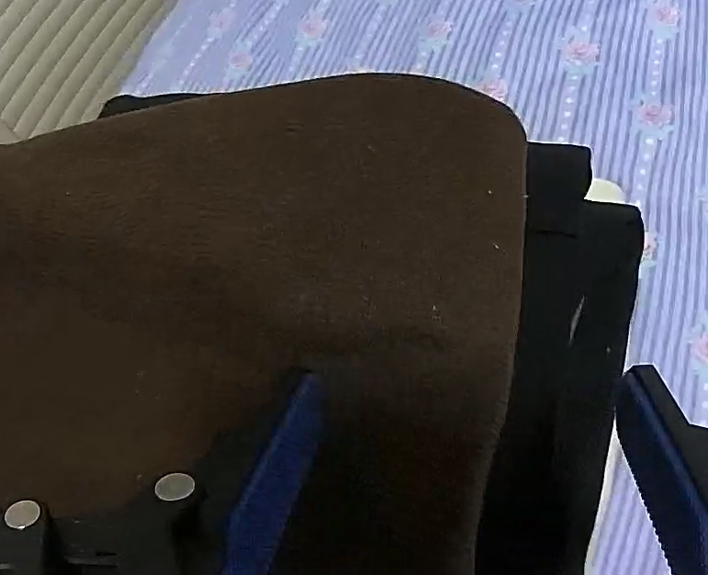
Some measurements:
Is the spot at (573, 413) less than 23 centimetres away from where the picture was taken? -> Yes.
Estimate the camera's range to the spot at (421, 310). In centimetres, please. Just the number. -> 13.9
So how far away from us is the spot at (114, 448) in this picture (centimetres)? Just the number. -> 14.9
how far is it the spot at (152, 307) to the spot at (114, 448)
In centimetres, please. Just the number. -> 4.2
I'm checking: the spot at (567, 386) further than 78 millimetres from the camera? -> Yes.
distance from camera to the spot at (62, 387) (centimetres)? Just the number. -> 15.8
